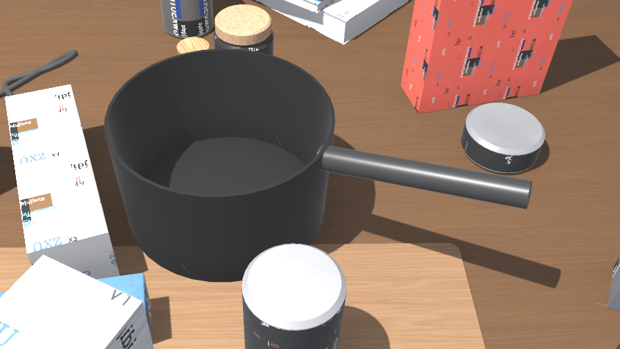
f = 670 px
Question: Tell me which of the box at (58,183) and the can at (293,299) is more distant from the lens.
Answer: box

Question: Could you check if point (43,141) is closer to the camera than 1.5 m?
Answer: yes

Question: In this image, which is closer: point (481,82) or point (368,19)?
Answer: point (481,82)

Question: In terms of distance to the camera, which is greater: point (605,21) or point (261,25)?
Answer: point (605,21)

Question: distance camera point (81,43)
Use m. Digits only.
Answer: 0.854

